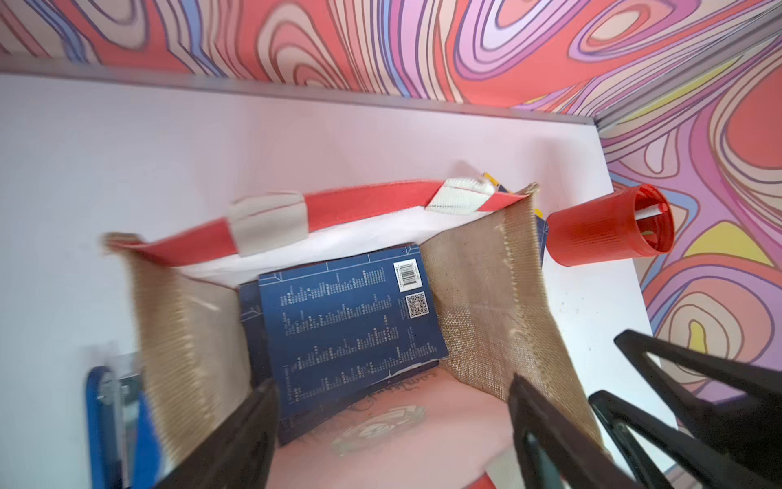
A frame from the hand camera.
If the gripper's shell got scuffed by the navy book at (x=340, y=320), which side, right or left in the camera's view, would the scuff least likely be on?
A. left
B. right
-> B
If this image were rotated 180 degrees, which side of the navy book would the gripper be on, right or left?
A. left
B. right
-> A
